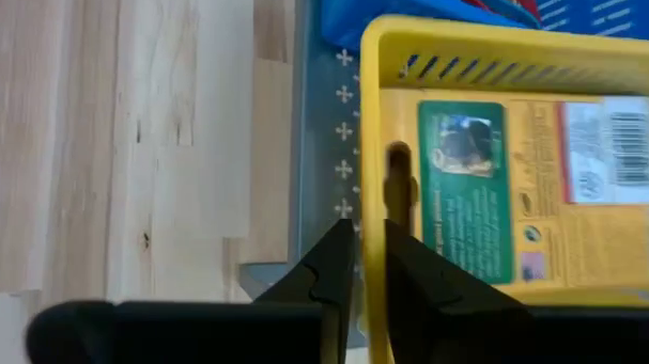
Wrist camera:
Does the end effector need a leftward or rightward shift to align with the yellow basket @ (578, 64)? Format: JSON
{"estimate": "right"}
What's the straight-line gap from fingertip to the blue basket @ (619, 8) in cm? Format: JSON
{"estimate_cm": 16.8}
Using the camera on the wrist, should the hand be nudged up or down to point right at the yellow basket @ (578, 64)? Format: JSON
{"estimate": "up"}
